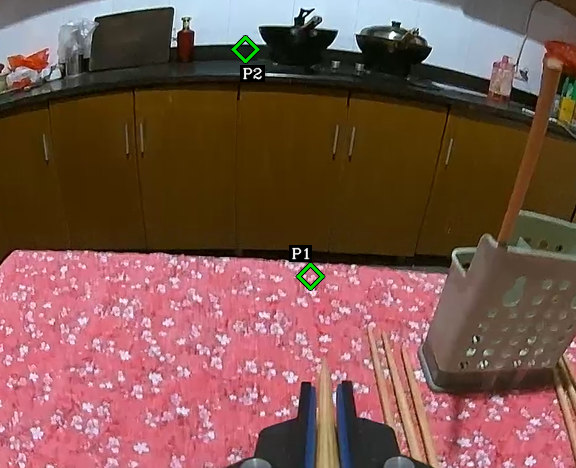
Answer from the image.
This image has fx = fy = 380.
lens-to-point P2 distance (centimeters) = 167
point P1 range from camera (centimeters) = 41
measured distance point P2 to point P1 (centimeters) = 158
